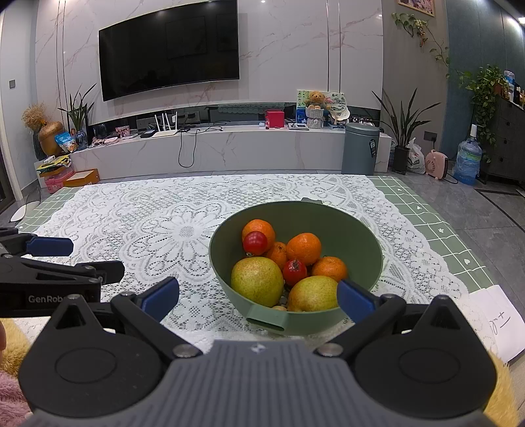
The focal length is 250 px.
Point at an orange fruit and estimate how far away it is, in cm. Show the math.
Position in the image: (303, 248)
Edges: (288, 242), (320, 253)
Size in the image = √((320 − 288)² + (253 − 242)²) = 34 px
Physical size ≈ 4.4 cm
Depth = focal length × physical size ÷ size in the image = 250 × 4.4 ÷ 34 = 32.4 cm
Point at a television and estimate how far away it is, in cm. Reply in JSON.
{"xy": [188, 43], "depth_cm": 147.6}
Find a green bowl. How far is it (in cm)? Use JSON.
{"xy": [345, 237], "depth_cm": 32.3}
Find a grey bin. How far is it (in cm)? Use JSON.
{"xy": [361, 138], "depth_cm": 148.3}
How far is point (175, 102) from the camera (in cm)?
181.4
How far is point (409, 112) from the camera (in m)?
1.571
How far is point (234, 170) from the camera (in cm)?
187.0
